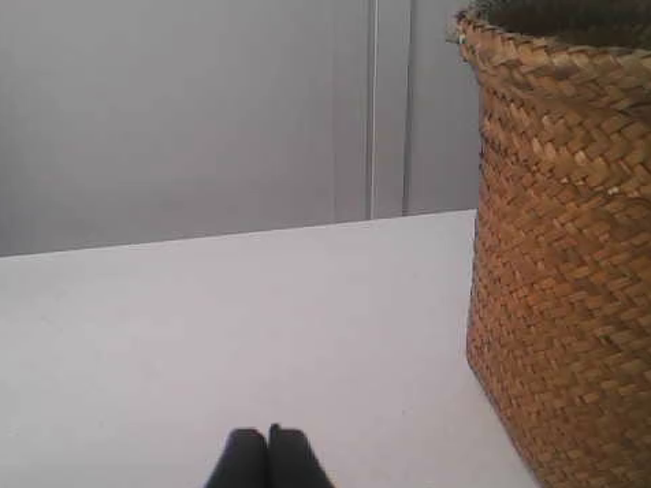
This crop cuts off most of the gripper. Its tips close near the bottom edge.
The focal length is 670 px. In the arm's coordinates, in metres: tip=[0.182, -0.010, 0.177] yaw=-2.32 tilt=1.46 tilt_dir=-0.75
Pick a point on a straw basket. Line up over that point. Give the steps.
Straw basket: pixel (581, 274)
Going straight down, the gripper lands: below the picture
Error right in the picture ~ 0.133 m
Error up in the picture ~ 0.166 m
Picture right, in the arm's axes = (cos(yaw), sin(yaw)) = (cos(-2.32), sin(-2.32)) = (-0.681, -0.732)
Picture up, in the arm's axes = (-sin(yaw), cos(yaw)) = (0.732, -0.681)
Move = error right * picture right + error up * picture up = 0.133 * (-0.681, -0.732) + 0.166 * (0.732, -0.681) = (0.031, -0.210) m
New position = tip + move = (0.182, -0.010) + (0.031, -0.210) = (0.213, -0.220) m
Length of the move = sqrt(0.031**2 + (-0.210)**2) = 0.212 m
Already lined up (within 0.02 m)? 0.212 >= 0.02, so no
